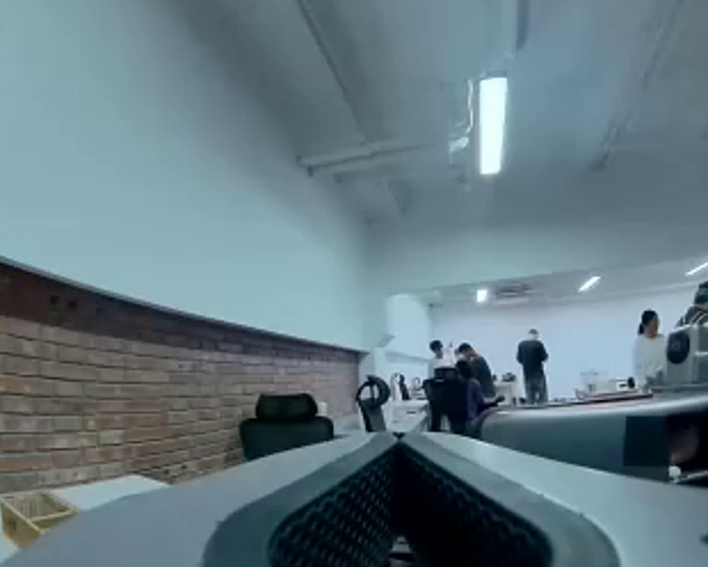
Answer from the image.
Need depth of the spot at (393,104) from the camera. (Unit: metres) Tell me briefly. Estimated at 2.47 m.
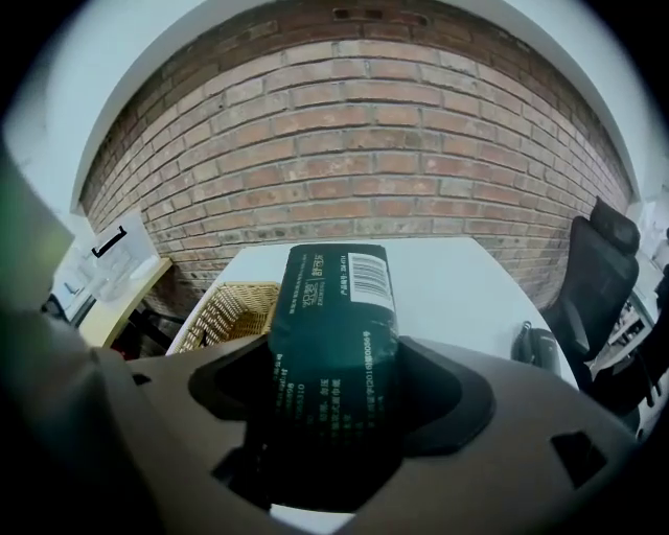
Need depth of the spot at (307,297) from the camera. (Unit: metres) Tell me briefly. Estimated at 0.11 m.
